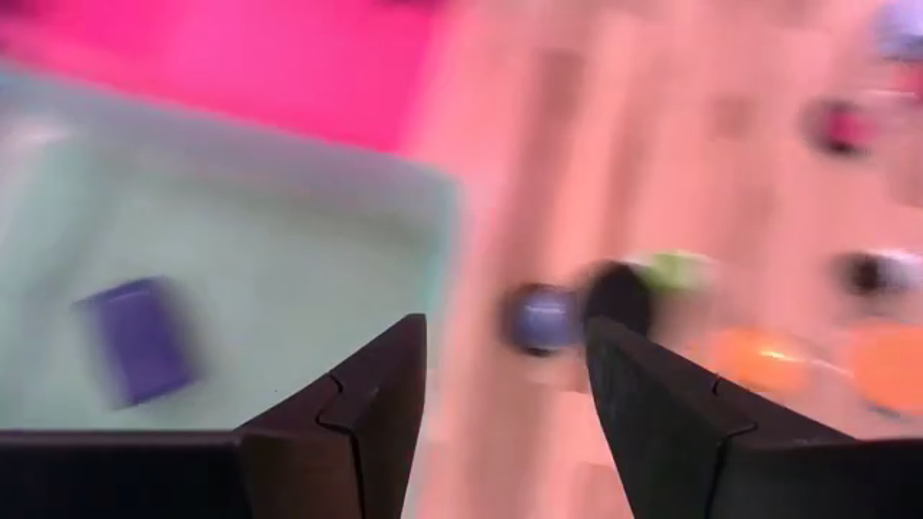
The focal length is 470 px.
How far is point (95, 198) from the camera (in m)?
0.271
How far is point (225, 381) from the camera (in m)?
0.268
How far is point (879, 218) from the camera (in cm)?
36.8
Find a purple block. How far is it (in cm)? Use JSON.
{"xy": [142, 336], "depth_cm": 24.6}
